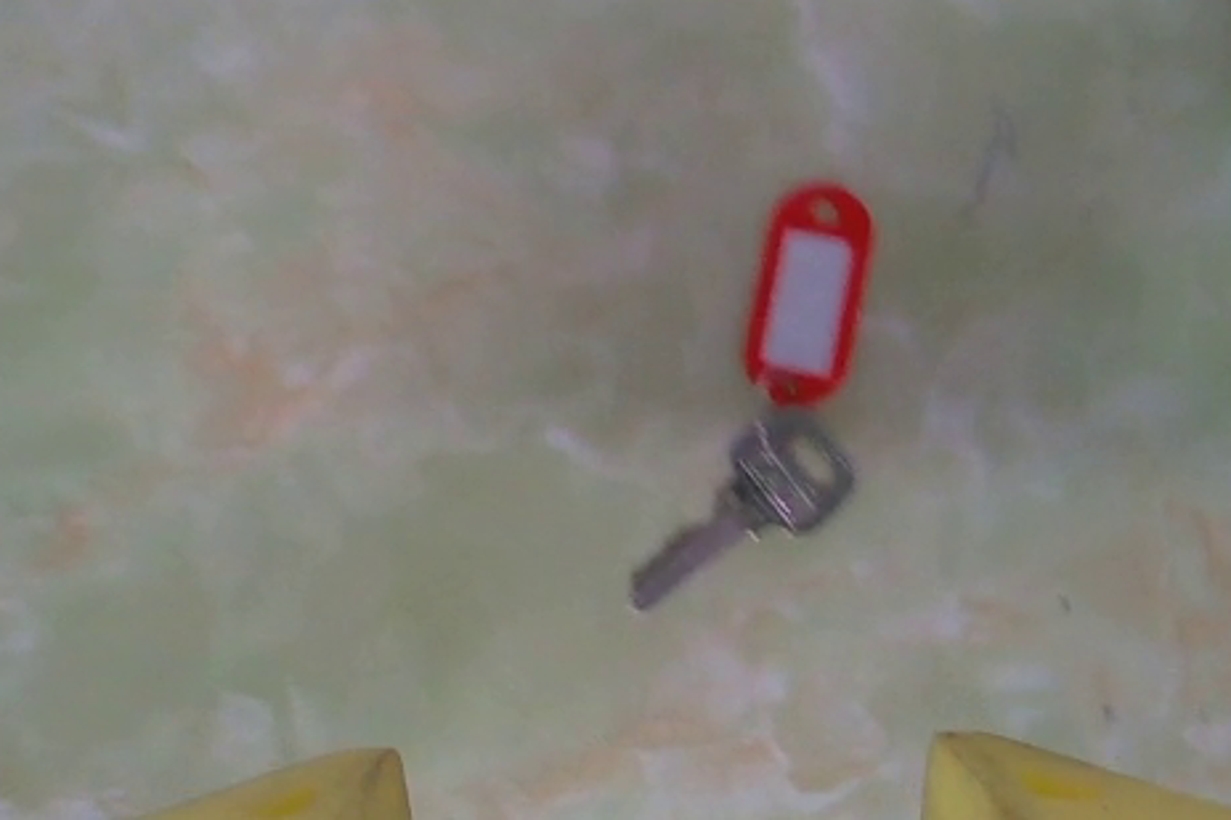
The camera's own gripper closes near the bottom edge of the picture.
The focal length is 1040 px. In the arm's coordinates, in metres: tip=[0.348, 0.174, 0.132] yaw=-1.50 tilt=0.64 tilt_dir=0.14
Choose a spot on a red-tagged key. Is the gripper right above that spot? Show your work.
Red-tagged key: at (818, 245)
Going straight down, the gripper lands at: (698, 689)
Gap right in the image ≈ 0.029 m
Gap up in the image ≈ 0.091 m
Image right, in the arm's axes = (cos(yaw), sin(yaw)) = (cos(-1.50), sin(-1.50)) = (0.071, -0.997)
Image up, in the arm's axes = (-sin(yaw), cos(yaw)) = (0.997, 0.071)
Move = gap right * image right + gap up * image up = 0.029 * (0.071, -0.997) + 0.091 * (0.997, 0.071) = (0.093, -0.022) m
Target = tip + move = (0.348, 0.174) + (0.093, -0.022) = (0.441, 0.152) m
Distance to move = sqrt(0.093^2 + (-0.022)^2) = 0.096 m
Lined up (within 0.02 m)? 0.096 >= 0.02, so no
